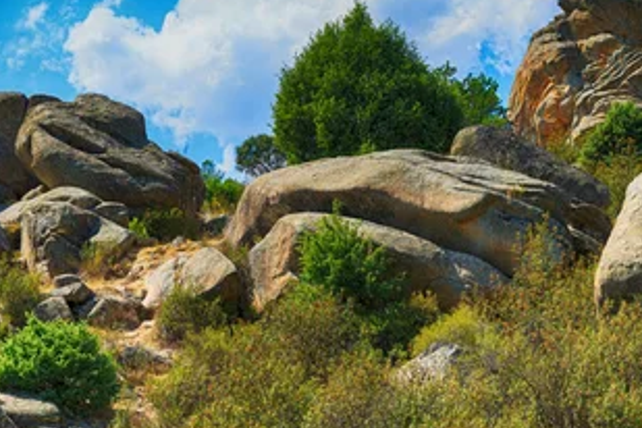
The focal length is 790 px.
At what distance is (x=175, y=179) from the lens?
85.4 feet

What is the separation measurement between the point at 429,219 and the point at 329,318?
4140 millimetres

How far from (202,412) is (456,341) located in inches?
199

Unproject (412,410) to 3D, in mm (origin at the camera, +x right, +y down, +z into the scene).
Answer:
(967, 2077, 8313)

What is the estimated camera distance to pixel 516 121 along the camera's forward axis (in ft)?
140

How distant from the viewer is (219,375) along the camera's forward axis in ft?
36.0

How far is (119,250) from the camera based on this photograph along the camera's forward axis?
20.9m

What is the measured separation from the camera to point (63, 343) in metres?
13.1

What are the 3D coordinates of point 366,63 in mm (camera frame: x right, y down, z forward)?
(1749, -5733, 30384)

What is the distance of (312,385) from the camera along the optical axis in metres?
10.1

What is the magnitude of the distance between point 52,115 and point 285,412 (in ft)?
67.1

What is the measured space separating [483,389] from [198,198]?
64.4ft

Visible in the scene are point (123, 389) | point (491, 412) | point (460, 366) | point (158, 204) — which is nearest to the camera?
point (491, 412)

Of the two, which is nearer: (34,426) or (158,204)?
(34,426)

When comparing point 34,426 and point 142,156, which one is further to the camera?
point 142,156

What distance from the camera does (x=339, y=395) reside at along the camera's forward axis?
849 cm

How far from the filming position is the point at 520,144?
20.9 meters

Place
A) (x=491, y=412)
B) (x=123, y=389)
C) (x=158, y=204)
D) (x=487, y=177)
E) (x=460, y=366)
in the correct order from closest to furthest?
(x=491, y=412) → (x=460, y=366) → (x=123, y=389) → (x=487, y=177) → (x=158, y=204)

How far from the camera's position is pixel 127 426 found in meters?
11.7

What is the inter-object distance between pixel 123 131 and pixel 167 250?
7.57 metres

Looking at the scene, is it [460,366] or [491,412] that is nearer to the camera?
[491,412]

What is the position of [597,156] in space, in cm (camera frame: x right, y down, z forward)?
(1092, -225, 3119)

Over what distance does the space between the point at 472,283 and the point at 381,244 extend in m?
1.95
